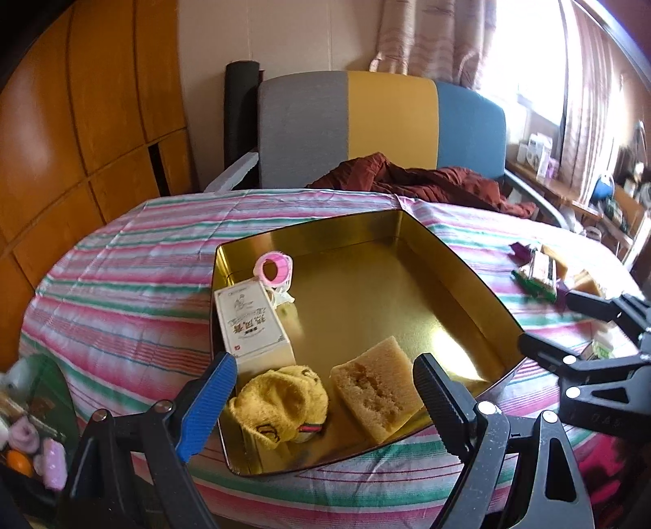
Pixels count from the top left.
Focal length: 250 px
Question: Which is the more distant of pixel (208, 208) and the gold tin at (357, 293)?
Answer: pixel (208, 208)

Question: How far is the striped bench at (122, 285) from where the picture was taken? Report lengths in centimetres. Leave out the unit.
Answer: 32.7

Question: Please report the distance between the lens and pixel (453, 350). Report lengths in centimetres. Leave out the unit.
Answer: 23.6

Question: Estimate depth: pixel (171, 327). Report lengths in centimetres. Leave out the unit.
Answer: 26.7

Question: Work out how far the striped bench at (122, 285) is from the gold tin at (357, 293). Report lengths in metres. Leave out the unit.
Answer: 0.389

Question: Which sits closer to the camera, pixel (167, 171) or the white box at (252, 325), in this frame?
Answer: white box at (252, 325)

